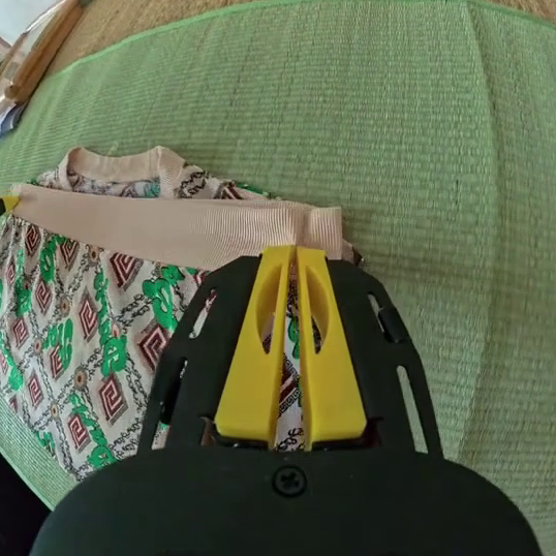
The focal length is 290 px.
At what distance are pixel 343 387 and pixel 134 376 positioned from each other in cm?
22.4

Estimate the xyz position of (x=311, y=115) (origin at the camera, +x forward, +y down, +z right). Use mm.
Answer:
(213, -132, 27)

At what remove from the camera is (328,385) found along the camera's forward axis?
70 mm

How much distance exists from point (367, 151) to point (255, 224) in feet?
0.33

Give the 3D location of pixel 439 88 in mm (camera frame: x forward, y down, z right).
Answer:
(179, -150, 129)

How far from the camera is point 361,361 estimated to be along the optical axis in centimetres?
7.4

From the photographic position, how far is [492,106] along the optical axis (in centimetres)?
16.2

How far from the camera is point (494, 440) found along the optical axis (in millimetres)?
143

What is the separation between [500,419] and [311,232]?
0.18 metres

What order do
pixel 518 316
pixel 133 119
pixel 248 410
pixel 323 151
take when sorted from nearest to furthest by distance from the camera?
1. pixel 248 410
2. pixel 518 316
3. pixel 323 151
4. pixel 133 119

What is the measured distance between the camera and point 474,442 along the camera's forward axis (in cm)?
14.8

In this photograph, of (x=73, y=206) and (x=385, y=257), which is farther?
(x=73, y=206)

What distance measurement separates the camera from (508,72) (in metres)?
0.16

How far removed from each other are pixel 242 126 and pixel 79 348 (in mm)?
277

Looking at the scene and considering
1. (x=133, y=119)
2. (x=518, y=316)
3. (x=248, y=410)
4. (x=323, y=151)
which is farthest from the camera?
(x=133, y=119)

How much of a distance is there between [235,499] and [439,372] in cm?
16.3

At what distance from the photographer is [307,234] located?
0.19m

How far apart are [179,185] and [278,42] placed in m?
0.18

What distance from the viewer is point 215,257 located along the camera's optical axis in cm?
21.1

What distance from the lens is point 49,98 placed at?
38.3cm

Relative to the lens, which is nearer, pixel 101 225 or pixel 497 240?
pixel 497 240

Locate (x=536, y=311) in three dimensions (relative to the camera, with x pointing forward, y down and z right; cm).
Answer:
(14.5, 2.5, 17.0)

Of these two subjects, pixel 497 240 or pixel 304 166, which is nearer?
pixel 497 240
